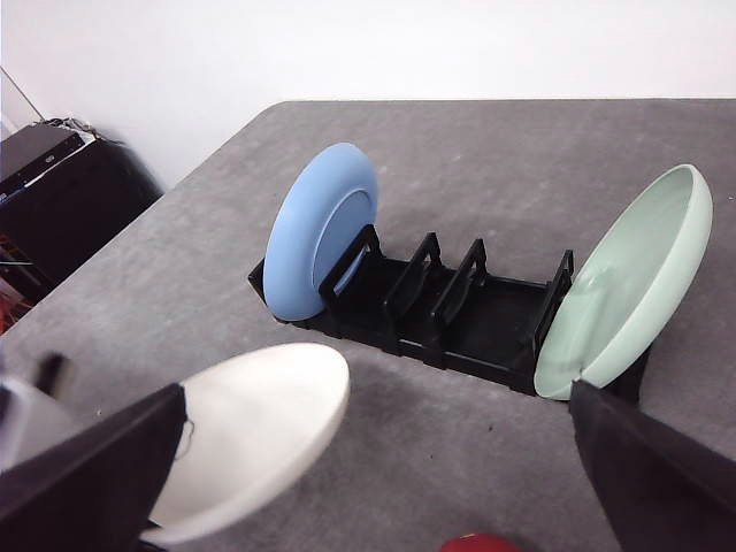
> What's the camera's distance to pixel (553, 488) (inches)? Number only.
15.7
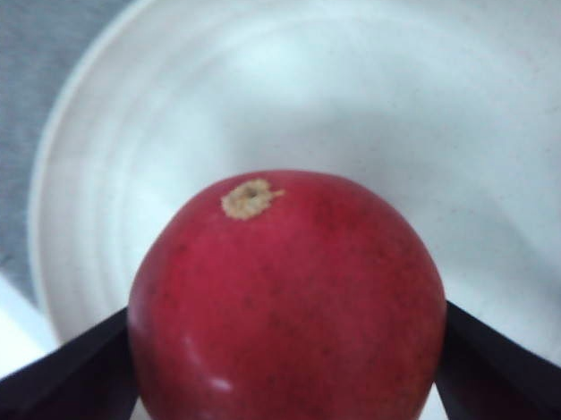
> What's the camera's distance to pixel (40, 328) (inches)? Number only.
7.6
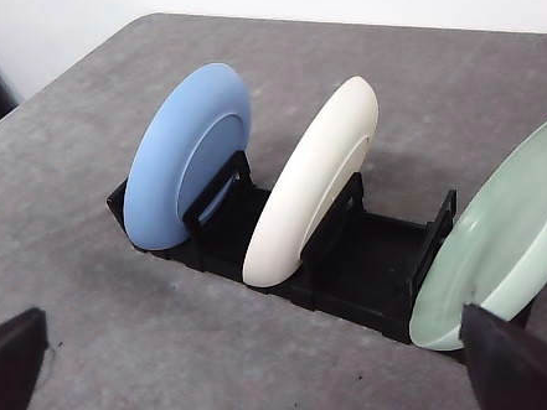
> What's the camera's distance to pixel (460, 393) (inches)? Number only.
16.9
